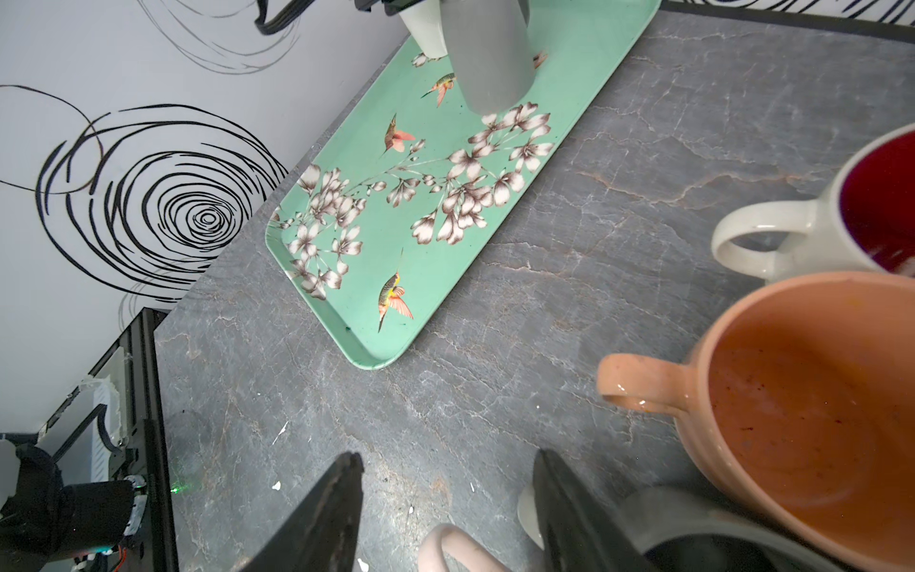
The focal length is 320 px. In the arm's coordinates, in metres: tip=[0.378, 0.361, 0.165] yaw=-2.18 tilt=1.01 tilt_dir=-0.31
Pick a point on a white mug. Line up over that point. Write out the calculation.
White mug: pixel (818, 247)
Where the gripper would land: (538, 461)
Offset right in the picture ≈ 0.144 m
Offset up in the picture ≈ 0.076 m
Picture right, in the arm's axes = (cos(yaw), sin(yaw)) = (cos(-2.18), sin(-2.18)) = (-0.572, -0.820)
Picture up, in the arm's axes = (-sin(yaw), cos(yaw)) = (0.820, -0.572)
Move = offset right · picture right + offset up · picture up = 0.144 · (-0.572, -0.820) + 0.076 · (0.820, -0.572) = (-0.020, -0.162) m
New position = tip + move = (0.378, 0.361) + (-0.020, -0.162) = (0.358, 0.199) m
Distance to move = √((-0.020)² + (-0.162)²) = 0.163 m
Lined up before moving (within 0.02 m)? 0.163 ≥ 0.02, so no
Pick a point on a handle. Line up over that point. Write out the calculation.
Handle: pixel (643, 384)
Where the gripper would land: (538, 461)
Offset right in the picture ≈ 0.065 m
Offset up in the picture ≈ 0.028 m
Picture right, in the arm's axes = (cos(yaw), sin(yaw)) = (cos(-2.18), sin(-2.18)) = (-0.572, -0.820)
Picture up, in the arm's axes = (-sin(yaw), cos(yaw)) = (0.820, -0.572)
Move = offset right · picture right + offset up · picture up = 0.065 · (-0.572, -0.820) + 0.028 · (0.820, -0.572) = (-0.014, -0.069) m
New position = tip + move = (0.378, 0.361) + (-0.014, -0.069) = (0.364, 0.292) m
Distance to move = √((-0.014)² + (-0.069)²) = 0.070 m
Lined up before moving (within 0.02 m)? 0.070 ≥ 0.02, so no
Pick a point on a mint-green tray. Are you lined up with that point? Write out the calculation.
Mint-green tray: pixel (363, 229)
Where the gripper would land: (538, 461)
Offset right in the picture ≈ -0.167 m
Offset up in the picture ≈ 0.226 m
Picture right, in the arm's axes = (cos(yaw), sin(yaw)) = (cos(-2.18), sin(-2.18)) = (-0.572, -0.820)
Picture up, in the arm's axes = (-sin(yaw), cos(yaw)) = (0.820, -0.572)
Move = offset right · picture right + offset up · picture up = -0.167 · (-0.572, -0.820) + 0.226 · (0.820, -0.572) = (0.281, 0.008) m
New position = tip + move = (0.378, 0.361) + (0.281, 0.008) = (0.659, 0.369) m
Distance to move = √(0.281² + 0.008²) = 0.281 m
Lined up (within 0.02 m)? 0.281 ≥ 0.02, so no
